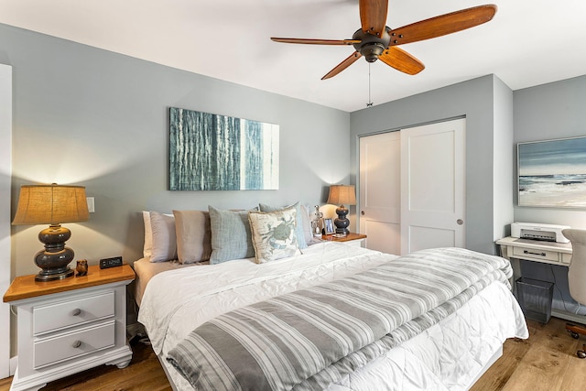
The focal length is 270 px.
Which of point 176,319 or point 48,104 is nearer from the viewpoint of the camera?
point 176,319

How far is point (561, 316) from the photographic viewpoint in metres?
2.74

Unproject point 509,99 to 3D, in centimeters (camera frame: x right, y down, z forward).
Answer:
(243, -108, 305)

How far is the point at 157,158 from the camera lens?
2.47 metres

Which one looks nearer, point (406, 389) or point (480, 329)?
point (406, 389)

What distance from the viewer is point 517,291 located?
2816 mm

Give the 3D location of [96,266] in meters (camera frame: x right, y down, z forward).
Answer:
(-1.55, 0.56, 2.14)

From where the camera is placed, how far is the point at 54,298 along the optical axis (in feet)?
5.61

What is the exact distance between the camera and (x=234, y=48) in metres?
2.20

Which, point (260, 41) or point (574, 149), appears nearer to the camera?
point (260, 41)

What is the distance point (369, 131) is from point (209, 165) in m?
2.31

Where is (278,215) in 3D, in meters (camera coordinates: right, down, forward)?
(-0.12, 0.17, 2.28)

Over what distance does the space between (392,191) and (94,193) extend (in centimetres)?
330

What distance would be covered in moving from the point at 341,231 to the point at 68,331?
2752mm

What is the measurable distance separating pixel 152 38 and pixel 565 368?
389 centimetres

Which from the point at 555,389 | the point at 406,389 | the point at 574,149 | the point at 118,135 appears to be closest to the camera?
the point at 406,389

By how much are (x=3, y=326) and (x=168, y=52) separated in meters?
2.34

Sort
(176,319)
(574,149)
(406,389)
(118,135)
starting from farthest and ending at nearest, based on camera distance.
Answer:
1. (574,149)
2. (118,135)
3. (176,319)
4. (406,389)

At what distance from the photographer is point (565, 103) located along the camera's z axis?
2.81 m

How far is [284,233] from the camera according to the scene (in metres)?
2.23

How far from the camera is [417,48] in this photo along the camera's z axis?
222cm

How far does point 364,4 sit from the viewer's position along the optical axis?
4.34 ft

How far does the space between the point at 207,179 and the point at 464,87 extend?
2863 mm
